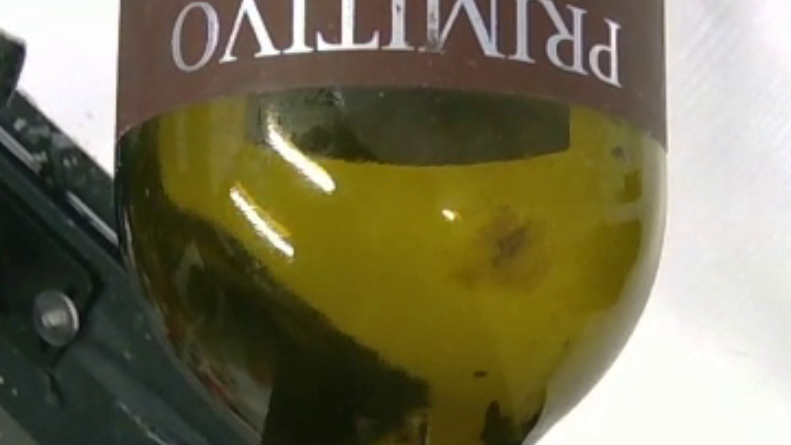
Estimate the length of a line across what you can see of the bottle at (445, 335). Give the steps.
True size ~ 5.5 cm
Edge pixels: (165, 335), (627, 335)
Size in the image = 627 - 165 = 462 px
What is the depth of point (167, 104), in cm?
9.1
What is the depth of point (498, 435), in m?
0.102
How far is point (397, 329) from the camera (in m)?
0.090
